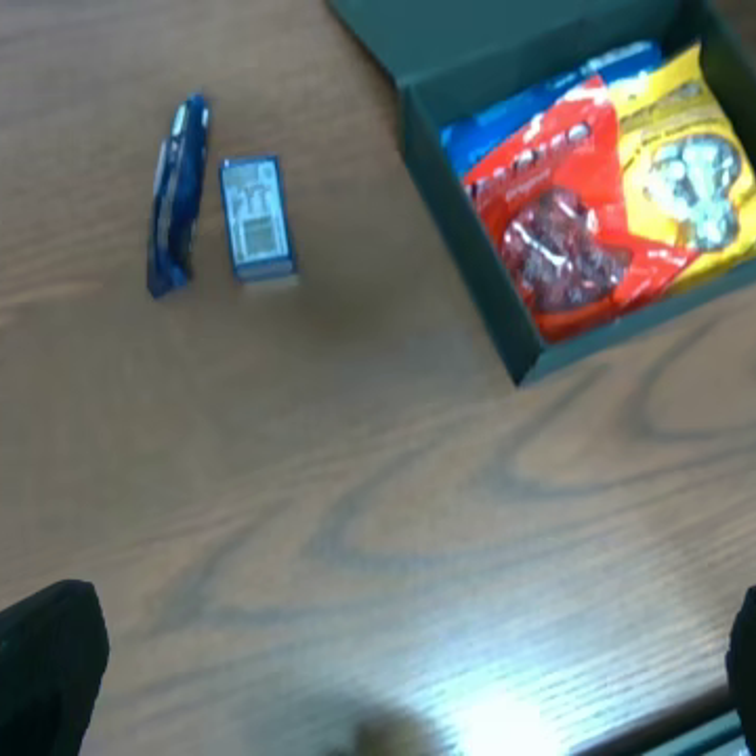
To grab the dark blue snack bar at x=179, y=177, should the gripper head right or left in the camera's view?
Left
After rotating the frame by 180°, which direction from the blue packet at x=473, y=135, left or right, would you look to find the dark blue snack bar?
Right
